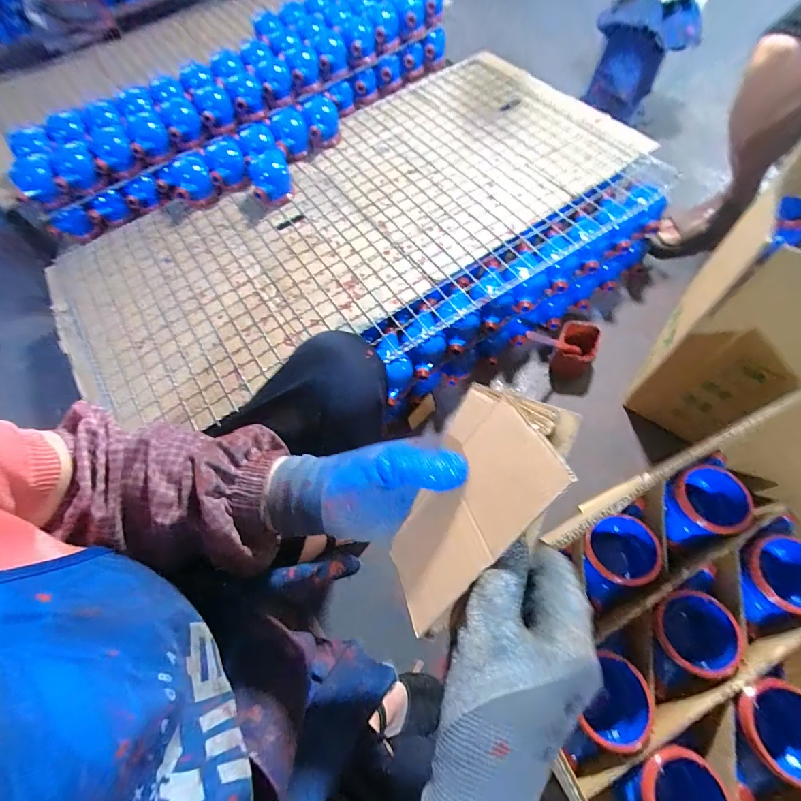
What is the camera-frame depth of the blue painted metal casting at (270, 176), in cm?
83.9
